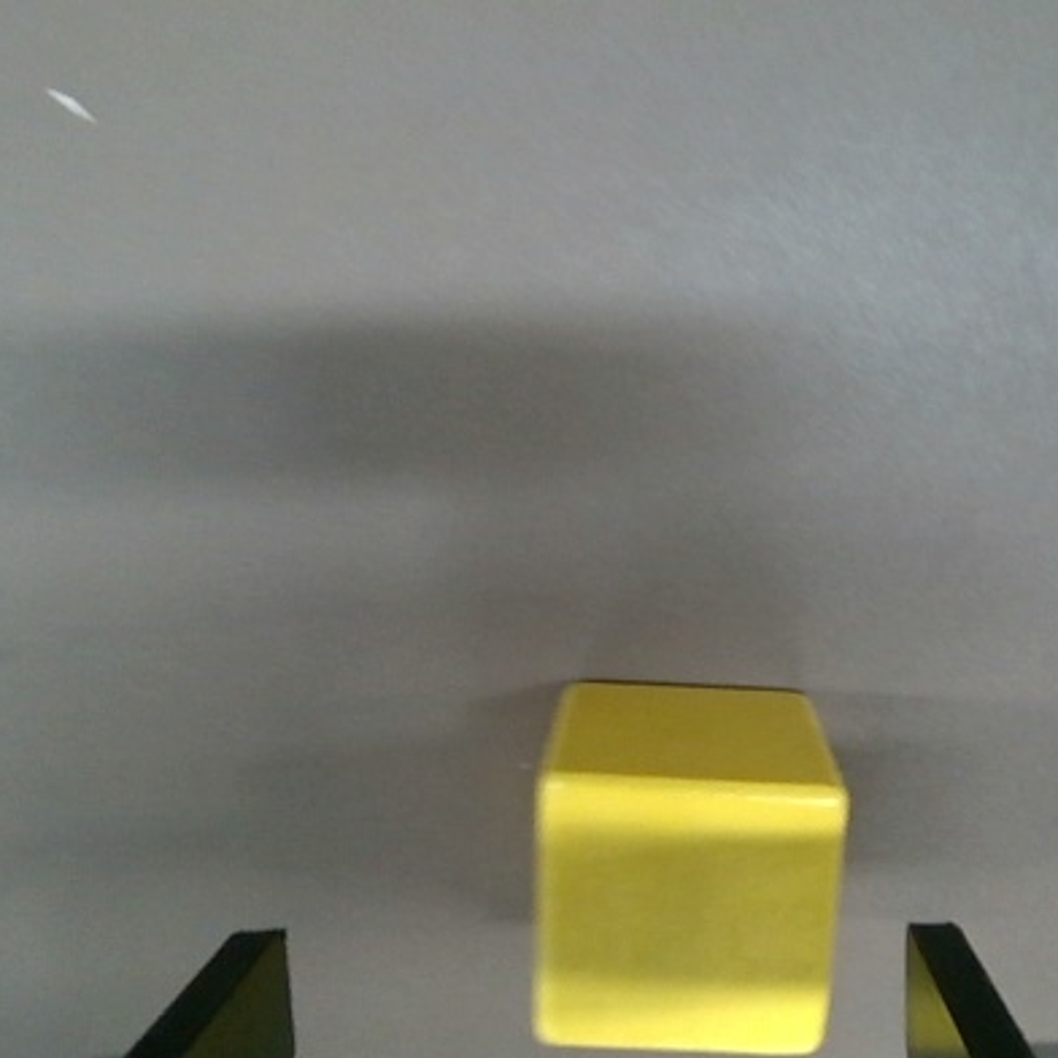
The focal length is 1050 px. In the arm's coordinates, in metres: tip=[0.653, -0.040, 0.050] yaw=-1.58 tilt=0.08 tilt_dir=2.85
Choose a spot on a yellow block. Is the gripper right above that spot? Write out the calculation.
Yellow block: pixel (692, 867)
Going straight down, the gripper lands at: (602, 922)
Gap right in the picture ≈ 0.015 m
Gap up in the picture ≈ 0.009 m
Picture right, in the arm's axes = (cos(yaw), sin(yaw)) = (cos(-1.58), sin(-1.58)) = (-0.009, -1.000)
Picture up, in the arm's axes = (-sin(yaw), cos(yaw)) = (1.000, -0.009)
Move = gap right * picture right + gap up * picture up = 0.015 * (-0.009, -1.000) + 0.009 * (1.000, -0.009) = (0.009, -0.015) m
Goal = tip + move = (0.653, -0.040) + (0.009, -0.015) = (0.662, -0.055) m
Distance to move = sqrt(0.009^2 + (-0.015)^2) = 0.017 m
Lined up (within 0.02 m)? 0.017 < 0.02, so yes
